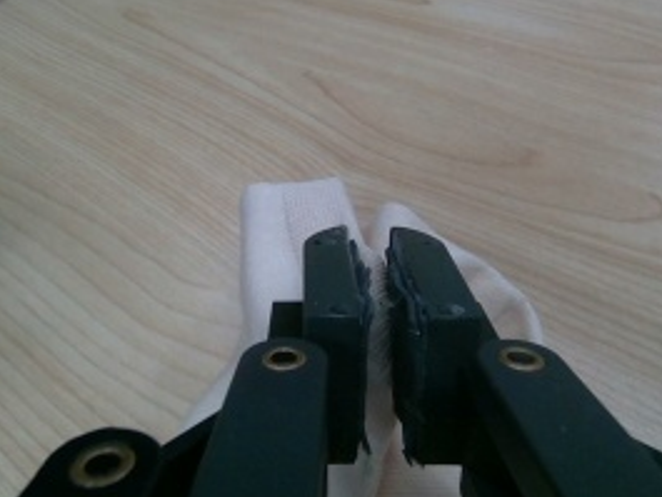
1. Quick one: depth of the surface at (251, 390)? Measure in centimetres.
6.2
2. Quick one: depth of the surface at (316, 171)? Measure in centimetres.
19.5
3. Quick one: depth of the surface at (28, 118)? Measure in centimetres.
24.4
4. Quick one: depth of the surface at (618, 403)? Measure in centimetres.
13.6
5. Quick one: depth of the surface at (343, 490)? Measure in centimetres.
10.8
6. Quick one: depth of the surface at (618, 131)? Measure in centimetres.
17.8
